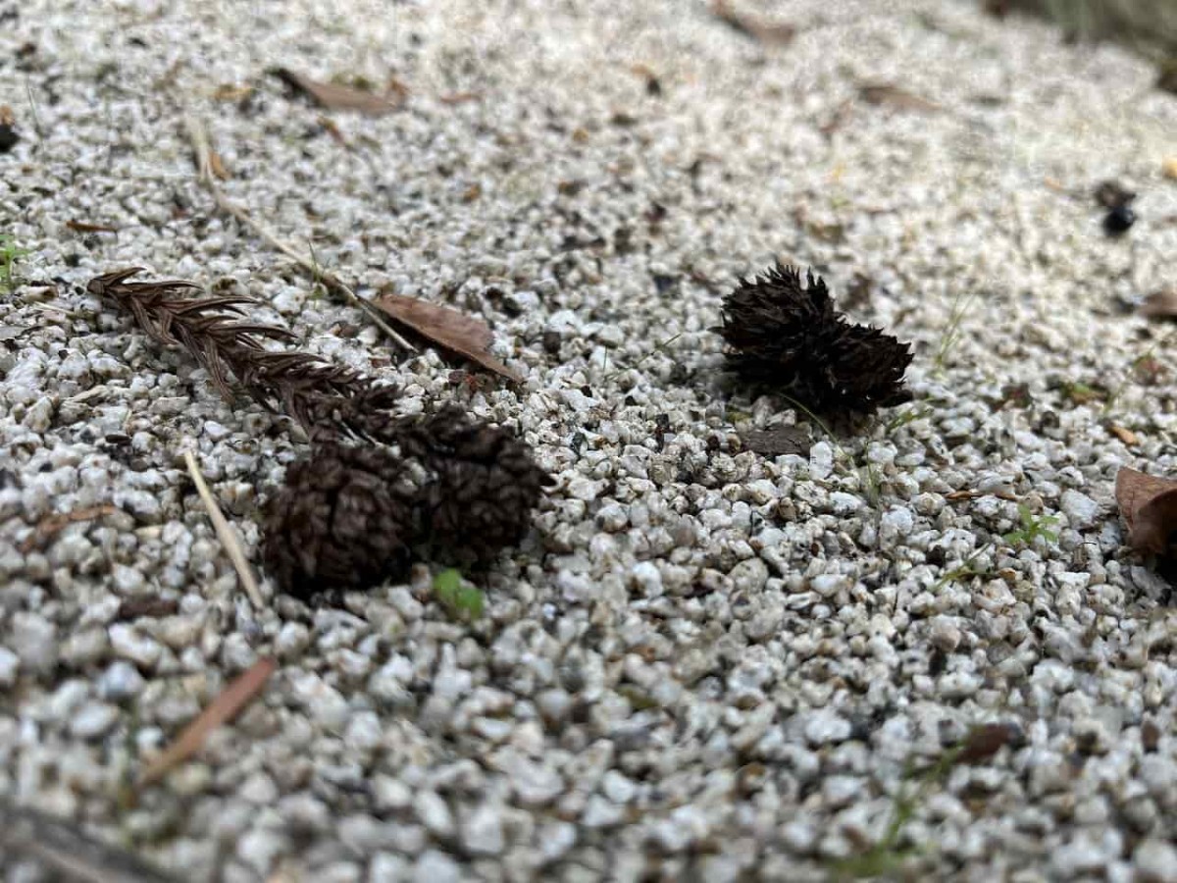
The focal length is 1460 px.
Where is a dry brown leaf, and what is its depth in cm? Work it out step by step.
Location: (447, 330)
Edge pixels: (382, 294), (522, 378)
Apparent size = sqrt((522 - 382)^2 + (378 - 294)^2) = 163 px
Actual size ≈ 2.7 cm
Distance from the camera = focal length * actual size / apparent size = 1460 * 2.7 / 163 = 24.2 cm
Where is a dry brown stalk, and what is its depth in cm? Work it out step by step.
Location: (231, 345)
Edge pixels: (95, 277), (389, 399)
Apparent size = sqrt((389 - 95)^2 + (399 - 277)^2) = 318 px
Actual size ≈ 4.7 cm
Distance from the camera = focal length * actual size / apparent size = 1460 * 4.7 / 318 = 21.6 cm
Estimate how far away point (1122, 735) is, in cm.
19.4
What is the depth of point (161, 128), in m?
0.27
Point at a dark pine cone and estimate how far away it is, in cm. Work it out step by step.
Location: (810, 345)
Edge pixels: (725, 300), (908, 396)
Apparent size = sqrt((908 - 725)^2 + (396 - 300)^2) = 207 px
Actual size ≈ 3.4 cm
Distance from the camera = focal length * actual size / apparent size = 1460 * 3.4 / 207 = 24.0 cm
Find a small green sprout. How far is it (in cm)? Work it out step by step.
Location: (953, 329)
Edge pixels: (937, 371), (972, 292)
Apparent size = sqrt((972 - 937)^2 + (371 - 292)^2) = 86 px
Actual size ≈ 1.6 cm
Distance from the camera = focal length * actual size / apparent size = 1460 * 1.6 / 86 = 27.2 cm
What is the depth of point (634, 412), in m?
0.23
